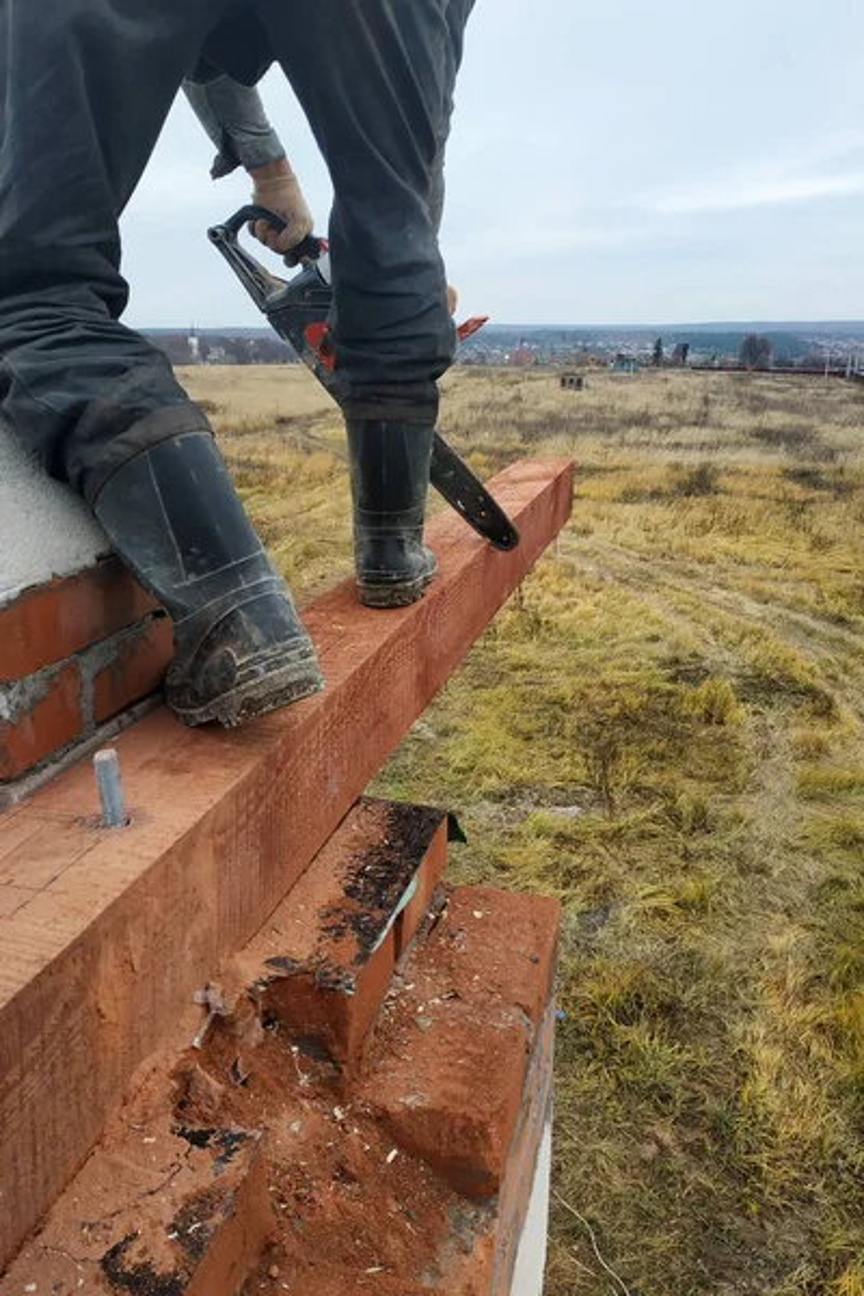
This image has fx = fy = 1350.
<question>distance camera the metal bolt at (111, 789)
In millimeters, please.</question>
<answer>967mm</answer>
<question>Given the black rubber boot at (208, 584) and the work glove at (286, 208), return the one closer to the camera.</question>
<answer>The black rubber boot</answer>
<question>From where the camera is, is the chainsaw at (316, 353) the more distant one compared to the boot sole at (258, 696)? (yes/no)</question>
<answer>Yes</answer>
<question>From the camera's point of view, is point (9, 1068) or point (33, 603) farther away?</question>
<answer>Point (33, 603)</answer>
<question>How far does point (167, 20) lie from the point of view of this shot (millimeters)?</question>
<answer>1099mm</answer>
